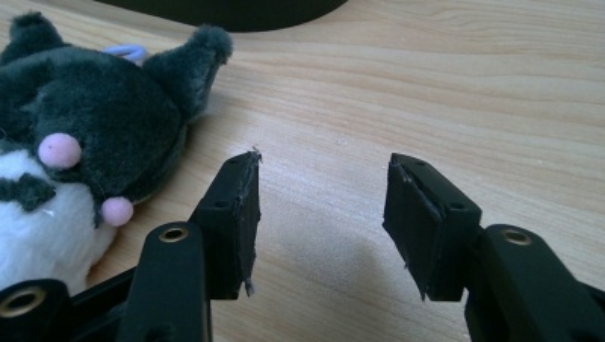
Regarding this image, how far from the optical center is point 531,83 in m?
0.161

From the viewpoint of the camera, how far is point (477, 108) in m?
0.154

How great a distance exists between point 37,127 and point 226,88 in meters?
0.084

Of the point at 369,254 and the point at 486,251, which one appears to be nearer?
the point at 486,251

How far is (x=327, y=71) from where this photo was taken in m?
0.169

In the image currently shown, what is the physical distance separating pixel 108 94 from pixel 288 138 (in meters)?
0.072

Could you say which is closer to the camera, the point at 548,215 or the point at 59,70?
the point at 59,70

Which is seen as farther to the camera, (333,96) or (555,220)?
(333,96)

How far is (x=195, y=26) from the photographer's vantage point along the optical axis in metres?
0.191

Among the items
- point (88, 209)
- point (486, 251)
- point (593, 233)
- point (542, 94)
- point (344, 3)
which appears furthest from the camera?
point (344, 3)

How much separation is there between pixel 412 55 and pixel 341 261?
0.384 feet

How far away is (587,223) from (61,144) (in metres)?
0.181

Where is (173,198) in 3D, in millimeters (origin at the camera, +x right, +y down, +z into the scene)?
(-53, 11, 134)

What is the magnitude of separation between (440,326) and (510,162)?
0.075 meters

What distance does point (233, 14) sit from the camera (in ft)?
0.582

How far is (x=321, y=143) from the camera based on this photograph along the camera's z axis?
0.146 meters

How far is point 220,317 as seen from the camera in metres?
0.111

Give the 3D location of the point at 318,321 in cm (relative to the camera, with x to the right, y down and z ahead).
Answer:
(0.5, 5.0, 10.9)

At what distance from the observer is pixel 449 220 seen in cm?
7.1

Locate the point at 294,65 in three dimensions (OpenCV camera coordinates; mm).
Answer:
(-4, -55, 172)

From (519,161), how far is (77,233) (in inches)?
6.51

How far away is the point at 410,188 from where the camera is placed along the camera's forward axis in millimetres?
85

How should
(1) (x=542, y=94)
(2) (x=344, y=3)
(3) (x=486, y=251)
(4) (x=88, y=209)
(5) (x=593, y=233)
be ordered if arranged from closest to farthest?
(3) (x=486, y=251) < (4) (x=88, y=209) < (5) (x=593, y=233) < (1) (x=542, y=94) < (2) (x=344, y=3)
